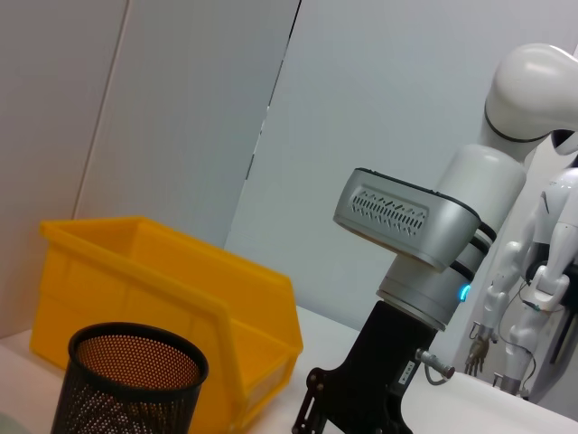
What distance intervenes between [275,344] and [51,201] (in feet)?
0.804

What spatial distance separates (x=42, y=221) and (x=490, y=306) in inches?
82.15

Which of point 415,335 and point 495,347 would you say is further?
point 495,347

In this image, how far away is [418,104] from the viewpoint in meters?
0.807

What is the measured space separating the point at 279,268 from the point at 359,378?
0.497m

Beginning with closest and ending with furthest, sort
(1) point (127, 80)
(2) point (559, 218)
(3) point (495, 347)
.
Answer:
(1) point (127, 80)
(2) point (559, 218)
(3) point (495, 347)

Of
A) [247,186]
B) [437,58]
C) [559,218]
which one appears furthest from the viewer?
[559,218]

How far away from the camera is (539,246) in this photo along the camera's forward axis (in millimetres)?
1926

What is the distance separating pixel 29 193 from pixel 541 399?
190.5 centimetres

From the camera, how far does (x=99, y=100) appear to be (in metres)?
0.511

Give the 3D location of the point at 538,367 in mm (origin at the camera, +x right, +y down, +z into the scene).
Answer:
(870, 504, 1888)

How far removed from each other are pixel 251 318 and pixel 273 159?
391mm

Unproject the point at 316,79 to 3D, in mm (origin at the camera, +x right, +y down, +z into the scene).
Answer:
(52, -217, 852)

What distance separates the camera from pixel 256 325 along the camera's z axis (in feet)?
1.765

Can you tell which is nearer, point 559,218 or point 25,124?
point 25,124

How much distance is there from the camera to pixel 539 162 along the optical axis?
87.74 inches

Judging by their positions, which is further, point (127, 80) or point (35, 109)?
point (127, 80)

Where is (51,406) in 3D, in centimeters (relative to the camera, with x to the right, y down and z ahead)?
(-17.7, 14.4, 42.7)

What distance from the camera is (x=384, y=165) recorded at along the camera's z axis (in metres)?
0.826

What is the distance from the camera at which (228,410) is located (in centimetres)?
41.7

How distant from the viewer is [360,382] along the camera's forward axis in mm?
388

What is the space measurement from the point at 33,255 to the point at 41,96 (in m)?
0.146

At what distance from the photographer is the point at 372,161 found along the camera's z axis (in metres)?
0.831
